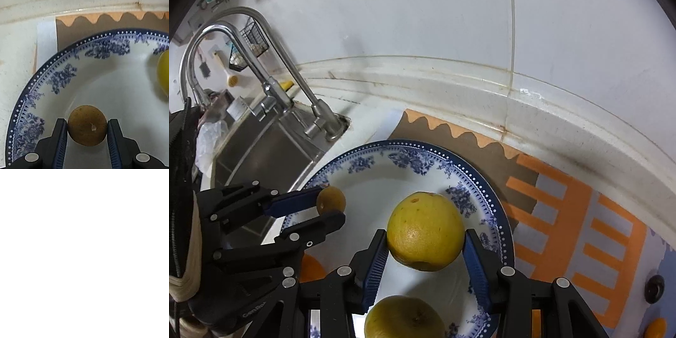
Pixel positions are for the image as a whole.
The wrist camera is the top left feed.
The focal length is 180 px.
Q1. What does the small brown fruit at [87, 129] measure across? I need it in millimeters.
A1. roughly 25 mm

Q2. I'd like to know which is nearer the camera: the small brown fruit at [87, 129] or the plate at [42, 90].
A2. the small brown fruit

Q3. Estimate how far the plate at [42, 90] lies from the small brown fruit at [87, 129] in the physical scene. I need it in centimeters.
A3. roughly 6 cm

